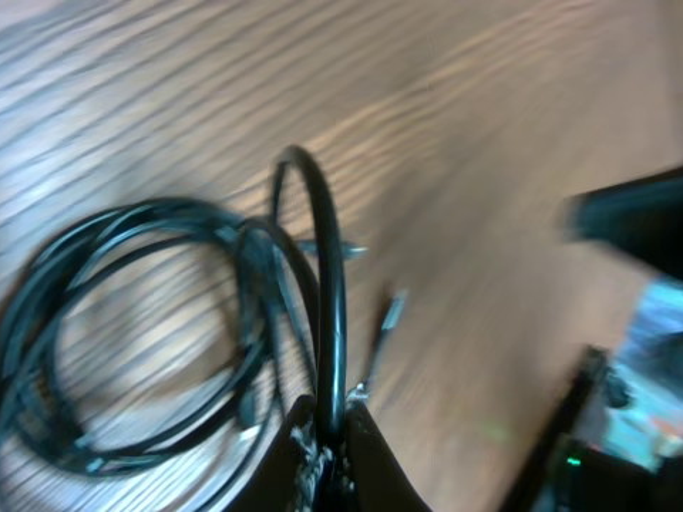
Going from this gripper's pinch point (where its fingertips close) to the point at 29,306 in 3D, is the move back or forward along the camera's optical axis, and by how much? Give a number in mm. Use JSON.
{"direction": "forward", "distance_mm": 81}

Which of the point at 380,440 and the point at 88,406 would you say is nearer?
the point at 380,440

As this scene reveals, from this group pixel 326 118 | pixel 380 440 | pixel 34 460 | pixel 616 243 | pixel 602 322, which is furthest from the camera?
pixel 602 322

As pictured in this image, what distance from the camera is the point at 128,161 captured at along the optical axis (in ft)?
0.654

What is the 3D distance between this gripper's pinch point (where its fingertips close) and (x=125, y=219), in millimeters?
145

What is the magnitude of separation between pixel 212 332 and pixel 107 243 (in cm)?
6.6

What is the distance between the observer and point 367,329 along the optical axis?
0.298 m

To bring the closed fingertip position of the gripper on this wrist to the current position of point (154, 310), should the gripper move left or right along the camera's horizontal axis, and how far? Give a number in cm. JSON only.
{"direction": "left", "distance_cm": 8.4}

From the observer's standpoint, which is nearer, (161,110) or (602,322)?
(161,110)

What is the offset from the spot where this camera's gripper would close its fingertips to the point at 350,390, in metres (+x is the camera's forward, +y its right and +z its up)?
(0.196, 0.008, -0.051)

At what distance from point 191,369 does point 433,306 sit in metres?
0.183

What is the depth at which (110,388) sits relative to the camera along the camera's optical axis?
199 mm

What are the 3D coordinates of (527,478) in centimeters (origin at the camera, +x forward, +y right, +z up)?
(43.1, 17.4, -20.9)

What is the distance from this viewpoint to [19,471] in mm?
178

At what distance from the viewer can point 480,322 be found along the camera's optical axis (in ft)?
1.250

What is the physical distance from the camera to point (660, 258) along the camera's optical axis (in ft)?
0.673

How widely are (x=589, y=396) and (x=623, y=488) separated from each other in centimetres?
11.7

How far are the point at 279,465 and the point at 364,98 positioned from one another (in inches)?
10.11

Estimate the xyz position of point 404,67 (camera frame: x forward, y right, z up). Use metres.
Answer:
(0.308, 0.042, 0.126)

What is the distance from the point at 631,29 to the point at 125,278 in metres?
0.642

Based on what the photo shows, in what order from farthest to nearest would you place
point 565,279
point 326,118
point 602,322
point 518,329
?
point 602,322
point 565,279
point 518,329
point 326,118

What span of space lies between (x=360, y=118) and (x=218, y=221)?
0.115 metres

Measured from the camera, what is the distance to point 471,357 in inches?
14.80

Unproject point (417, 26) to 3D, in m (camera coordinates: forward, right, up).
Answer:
(0.314, 0.052, 0.157)

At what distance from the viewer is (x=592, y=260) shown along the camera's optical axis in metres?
0.522

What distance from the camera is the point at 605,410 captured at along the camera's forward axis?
50.5cm

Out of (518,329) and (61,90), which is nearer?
(61,90)
